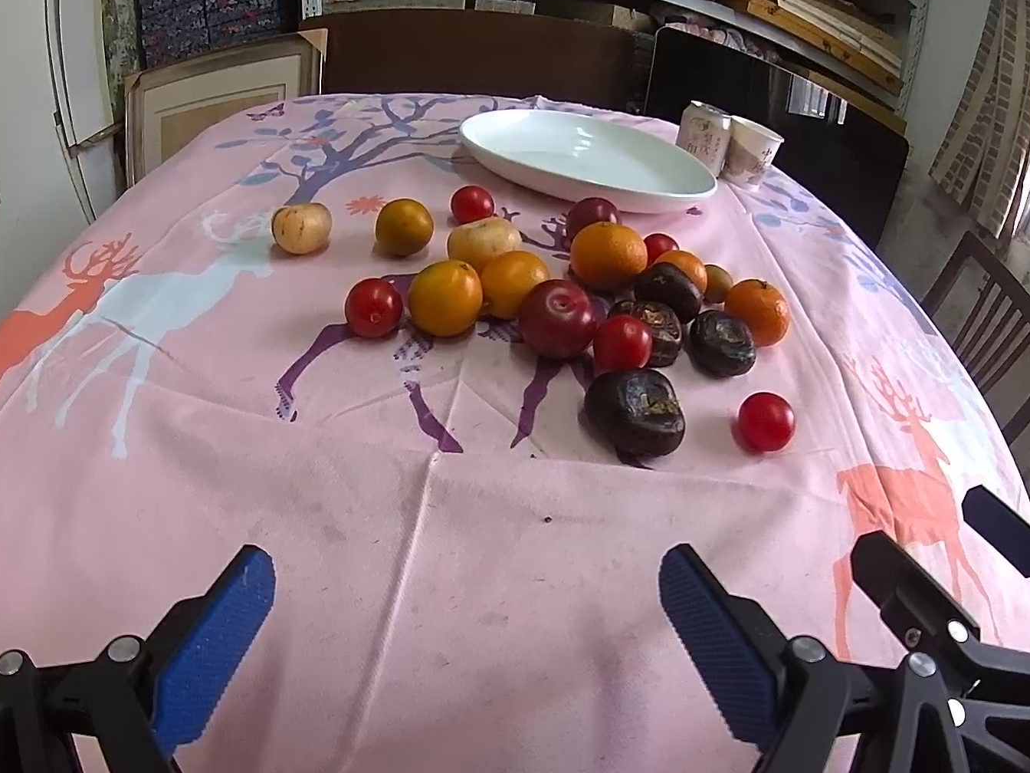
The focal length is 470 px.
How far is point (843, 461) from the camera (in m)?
0.199
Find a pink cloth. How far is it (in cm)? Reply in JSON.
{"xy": [466, 708], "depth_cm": 12.9}
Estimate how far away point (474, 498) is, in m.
0.177
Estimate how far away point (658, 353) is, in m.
0.227
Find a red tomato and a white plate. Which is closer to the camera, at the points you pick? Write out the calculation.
Red tomato: at (372, 303), depth: about 22.2 cm
White plate: at (559, 154), depth: about 43.3 cm
Comparison: 22.2 < 43.3
Answer: red tomato
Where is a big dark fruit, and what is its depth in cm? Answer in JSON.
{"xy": [632, 407], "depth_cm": 19.0}
